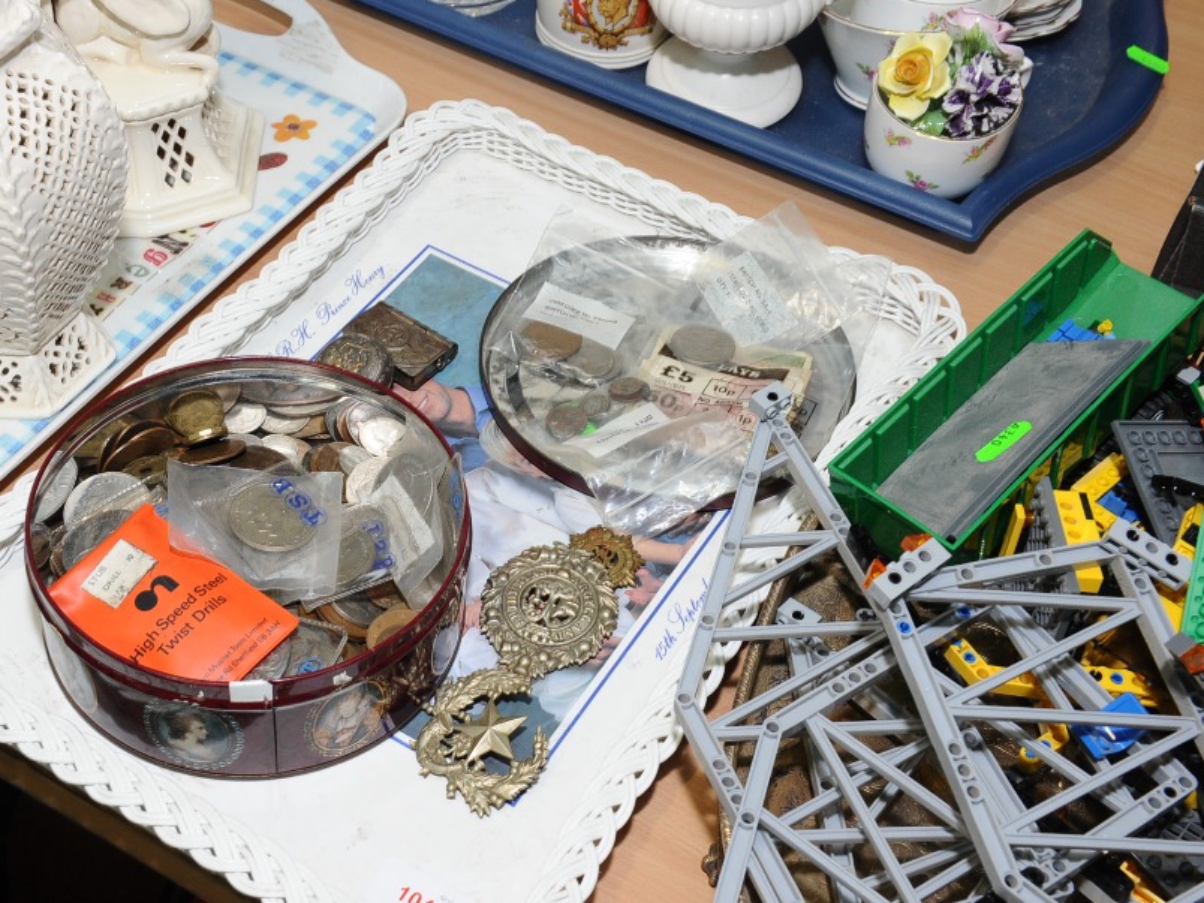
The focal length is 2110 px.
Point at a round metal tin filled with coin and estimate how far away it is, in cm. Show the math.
Location: (147, 601)
Edges: (30, 505), (461, 631)
Span in pixels = sqrt((461 - 30)**2 + (631 - 505)**2) = 449 px
Physical span ~ 19.4 cm
Distance = focal length * physical span / span in pixels = 2110 * 19.4 / 449 = 91.2 cm
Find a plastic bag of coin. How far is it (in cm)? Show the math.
Location: (261, 524)
Edges: (166, 491), (336, 550)
Span in pixels = sqrt((336 - 166)**2 + (550 - 491)**2) = 180 px
Physical span ~ 7.8 cm
Distance = focal length * physical span / span in pixels = 2110 * 7.8 / 180 = 91.4 cm
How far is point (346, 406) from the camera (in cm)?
97.6
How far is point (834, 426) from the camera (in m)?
0.997
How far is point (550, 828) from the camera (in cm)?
88.0
